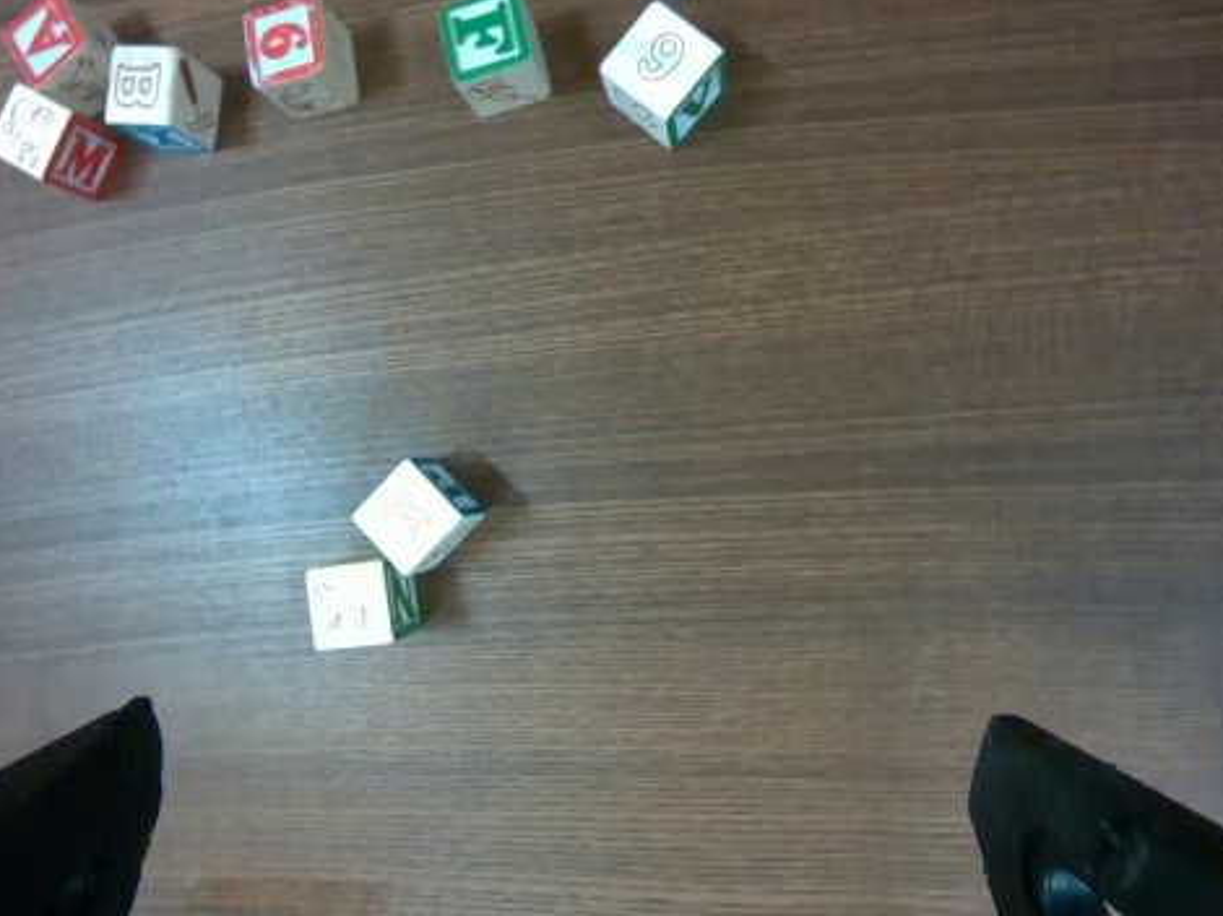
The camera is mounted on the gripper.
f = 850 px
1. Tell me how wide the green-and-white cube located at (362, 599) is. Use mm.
It's about 37mm across.
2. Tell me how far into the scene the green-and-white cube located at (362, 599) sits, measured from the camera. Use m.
0.297m, roughly.
